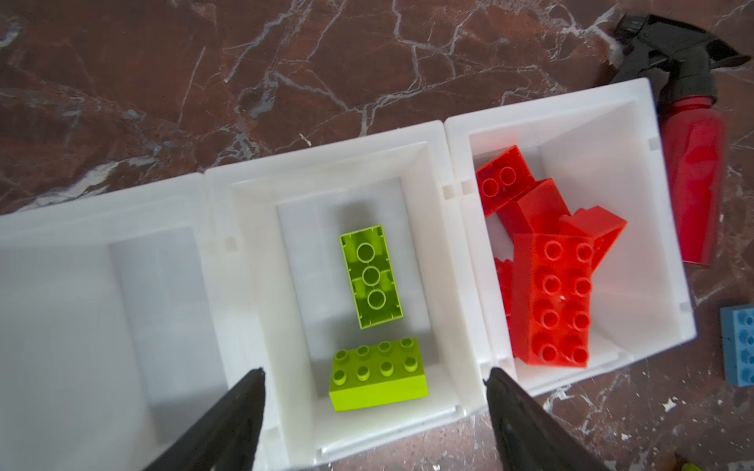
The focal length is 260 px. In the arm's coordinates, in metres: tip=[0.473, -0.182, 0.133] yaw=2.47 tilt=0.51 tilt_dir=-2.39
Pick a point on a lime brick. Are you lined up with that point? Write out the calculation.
Lime brick: at (370, 277)
Where the gripper would land: (361, 316)
Gap right in the picture ≈ 0.006 m
Gap up in the picture ≈ 0.026 m
Picture right, in the arm's axes = (cos(yaw), sin(yaw)) = (cos(2.47), sin(2.47)) = (-0.783, 0.622)
Picture up, in the arm's axes = (-sin(yaw), cos(yaw)) = (-0.622, -0.783)
Move = gap right * picture right + gap up * picture up = 0.006 * (-0.783, 0.622) + 0.026 * (-0.622, -0.783) = (-0.021, -0.017) m
Target = tip + move = (0.473, -0.182) + (-0.021, -0.017) = (0.452, -0.199) m
Length of the move = sqrt((-0.021)^2 + (-0.017)^2) = 0.027 m
Lined up (within 0.02 m)? 0.027 >= 0.02, so no
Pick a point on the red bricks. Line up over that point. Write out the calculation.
Red bricks: at (551, 301)
Where the gripper would land: (361, 316)
Gap right in the picture ≈ 0.094 m
Gap up in the picture ≈ 0.020 m
Picture right, in the arm's axes = (cos(yaw), sin(yaw)) = (cos(2.47), sin(2.47)) = (-0.783, 0.622)
Picture up, in the arm's axes = (-sin(yaw), cos(yaw)) = (-0.622, -0.783)
Move = gap right * picture right + gap up * picture up = 0.094 * (-0.783, 0.622) + 0.020 * (-0.622, -0.783) = (-0.086, 0.043) m
Target = tip + move = (0.473, -0.182) + (-0.086, 0.043) = (0.387, -0.139) m
Length of the move = sqrt((-0.086)^2 + 0.043^2) = 0.096 m
Lined up to begin with (within 0.02 m)? 0.096 >= 0.02, so no
